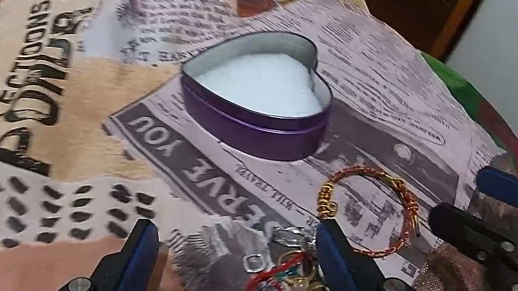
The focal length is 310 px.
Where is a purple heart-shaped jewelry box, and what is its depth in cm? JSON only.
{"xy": [260, 135], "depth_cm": 17.7}
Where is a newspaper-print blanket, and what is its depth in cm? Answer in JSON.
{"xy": [39, 126], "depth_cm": 15.4}
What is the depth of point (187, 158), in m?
0.18
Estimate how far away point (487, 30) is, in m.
0.81
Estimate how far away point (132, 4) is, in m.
0.25
